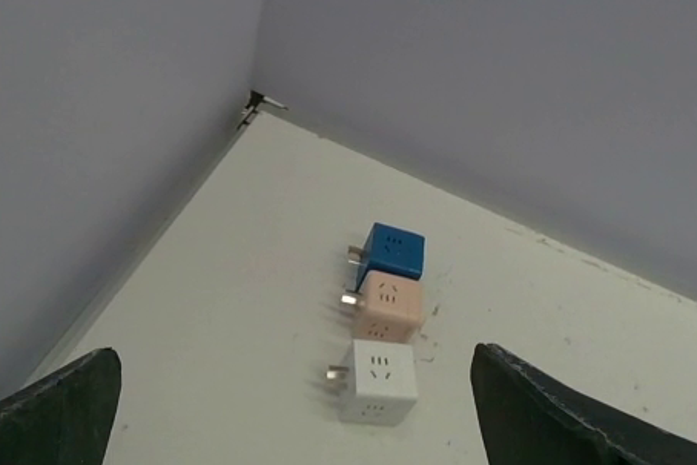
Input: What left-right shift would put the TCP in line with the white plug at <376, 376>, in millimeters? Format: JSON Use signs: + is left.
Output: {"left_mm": -51}
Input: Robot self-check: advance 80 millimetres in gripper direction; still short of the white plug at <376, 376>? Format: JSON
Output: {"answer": true}
